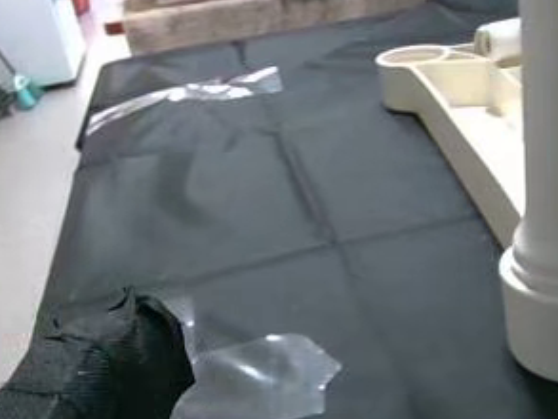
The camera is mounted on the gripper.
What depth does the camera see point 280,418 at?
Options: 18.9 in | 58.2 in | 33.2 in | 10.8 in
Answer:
10.8 in
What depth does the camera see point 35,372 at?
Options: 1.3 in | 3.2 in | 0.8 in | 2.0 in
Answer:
3.2 in
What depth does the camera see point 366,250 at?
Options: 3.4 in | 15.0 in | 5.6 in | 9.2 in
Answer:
15.0 in
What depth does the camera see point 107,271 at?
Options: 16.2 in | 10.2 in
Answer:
16.2 in
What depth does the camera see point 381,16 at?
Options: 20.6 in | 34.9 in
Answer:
34.9 in
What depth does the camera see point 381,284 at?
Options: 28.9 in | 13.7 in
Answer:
13.7 in
